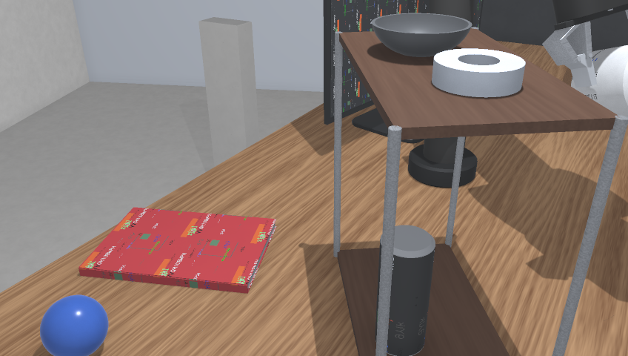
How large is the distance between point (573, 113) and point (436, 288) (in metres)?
0.34

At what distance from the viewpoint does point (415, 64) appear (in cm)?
48.2

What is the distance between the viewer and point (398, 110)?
380 millimetres

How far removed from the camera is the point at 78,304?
558 mm

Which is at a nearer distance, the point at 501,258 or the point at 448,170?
the point at 501,258

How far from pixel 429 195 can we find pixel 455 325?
31.1cm

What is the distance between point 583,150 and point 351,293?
62.7 centimetres

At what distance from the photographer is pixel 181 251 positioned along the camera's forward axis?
0.73m

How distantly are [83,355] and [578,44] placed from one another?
609 mm

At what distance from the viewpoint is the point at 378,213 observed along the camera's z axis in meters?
0.83

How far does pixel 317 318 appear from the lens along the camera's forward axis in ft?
2.06

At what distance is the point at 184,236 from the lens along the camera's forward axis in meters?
0.76

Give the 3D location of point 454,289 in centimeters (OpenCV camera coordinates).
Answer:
(17.1, 13.6, 65.9)

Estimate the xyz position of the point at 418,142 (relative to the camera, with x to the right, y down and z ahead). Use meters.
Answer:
(0.206, -0.070, 1.070)

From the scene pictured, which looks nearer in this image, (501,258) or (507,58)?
(507,58)

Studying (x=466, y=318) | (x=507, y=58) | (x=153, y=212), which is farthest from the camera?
(x=153, y=212)

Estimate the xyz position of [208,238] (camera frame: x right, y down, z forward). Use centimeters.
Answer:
(-14.8, 8.4, 75.6)

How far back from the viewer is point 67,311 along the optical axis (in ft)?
1.80

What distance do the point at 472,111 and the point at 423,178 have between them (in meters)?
0.54

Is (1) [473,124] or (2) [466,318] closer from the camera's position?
(1) [473,124]

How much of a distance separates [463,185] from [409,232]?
1.360 ft

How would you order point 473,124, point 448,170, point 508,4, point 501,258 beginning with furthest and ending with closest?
point 508,4 → point 448,170 → point 501,258 → point 473,124

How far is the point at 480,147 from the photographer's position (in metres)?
1.05
